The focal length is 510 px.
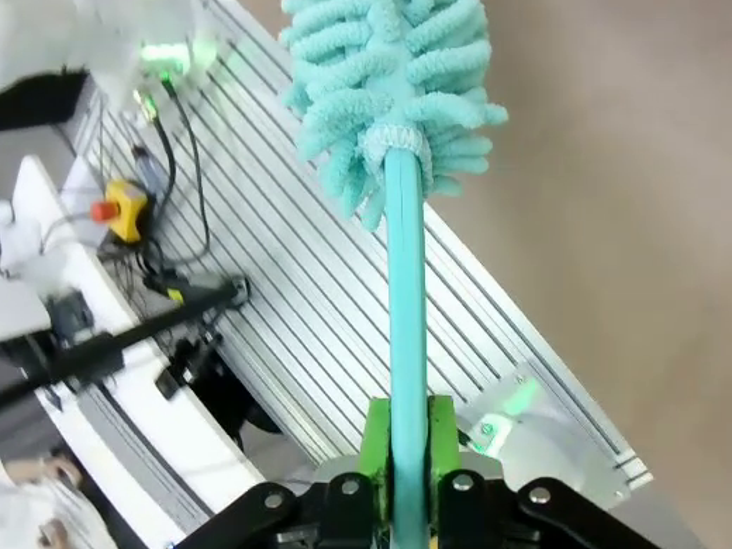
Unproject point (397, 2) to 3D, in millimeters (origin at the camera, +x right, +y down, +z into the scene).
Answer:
(9, -78, 133)

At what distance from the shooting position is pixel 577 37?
1.105 feet

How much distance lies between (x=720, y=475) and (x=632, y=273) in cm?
21.2

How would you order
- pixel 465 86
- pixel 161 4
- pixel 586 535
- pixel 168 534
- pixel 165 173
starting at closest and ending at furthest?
pixel 586 535
pixel 465 86
pixel 161 4
pixel 165 173
pixel 168 534

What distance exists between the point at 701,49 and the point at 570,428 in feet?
1.430

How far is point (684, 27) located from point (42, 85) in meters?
2.126

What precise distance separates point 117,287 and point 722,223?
821 millimetres

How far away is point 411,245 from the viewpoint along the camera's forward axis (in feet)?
0.411

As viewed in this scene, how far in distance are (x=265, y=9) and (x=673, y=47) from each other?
38.1 cm

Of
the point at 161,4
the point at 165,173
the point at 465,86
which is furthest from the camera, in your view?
the point at 165,173

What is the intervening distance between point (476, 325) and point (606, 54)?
0.356 meters

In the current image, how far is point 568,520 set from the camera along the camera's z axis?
0.276 feet

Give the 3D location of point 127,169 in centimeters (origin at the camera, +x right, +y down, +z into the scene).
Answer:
(-39.6, -17.5, 78.2)

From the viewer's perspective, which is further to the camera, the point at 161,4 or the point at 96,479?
the point at 96,479

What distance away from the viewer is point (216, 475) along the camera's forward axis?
0.747m

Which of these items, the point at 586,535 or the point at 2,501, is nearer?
the point at 586,535

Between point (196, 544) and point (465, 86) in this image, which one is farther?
point (465, 86)

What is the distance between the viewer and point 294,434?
782 mm

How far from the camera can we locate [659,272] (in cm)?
35.5

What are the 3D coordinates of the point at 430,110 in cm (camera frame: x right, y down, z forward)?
(1.7, -4.3, 13.0)

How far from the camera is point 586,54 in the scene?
0.337m

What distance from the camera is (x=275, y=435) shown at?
80.0 cm

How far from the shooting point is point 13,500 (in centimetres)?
105.4
